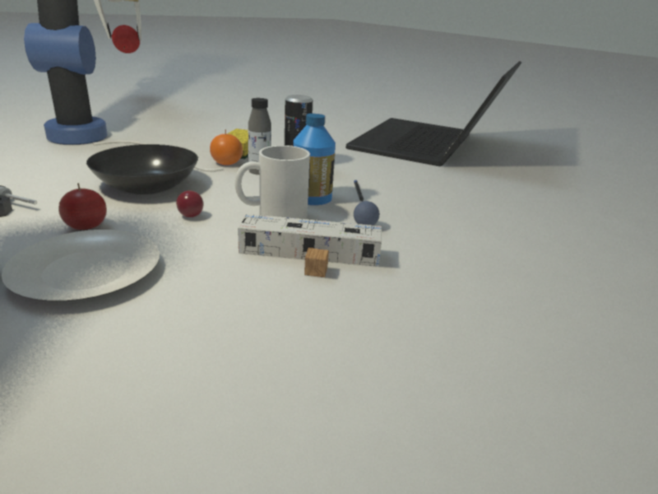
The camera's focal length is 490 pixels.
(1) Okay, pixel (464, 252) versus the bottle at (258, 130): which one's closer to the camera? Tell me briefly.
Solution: pixel (464, 252)
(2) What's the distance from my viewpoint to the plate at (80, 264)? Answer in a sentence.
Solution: The plate at (80, 264) sits about 585 millimeters away.
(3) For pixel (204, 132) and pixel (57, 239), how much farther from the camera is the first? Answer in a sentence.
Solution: I'd say 538 millimeters.
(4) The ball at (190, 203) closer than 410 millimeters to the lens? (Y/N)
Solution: N
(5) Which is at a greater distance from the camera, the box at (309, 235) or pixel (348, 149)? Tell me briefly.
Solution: pixel (348, 149)
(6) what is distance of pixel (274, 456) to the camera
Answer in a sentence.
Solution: It's about 366 millimeters away.
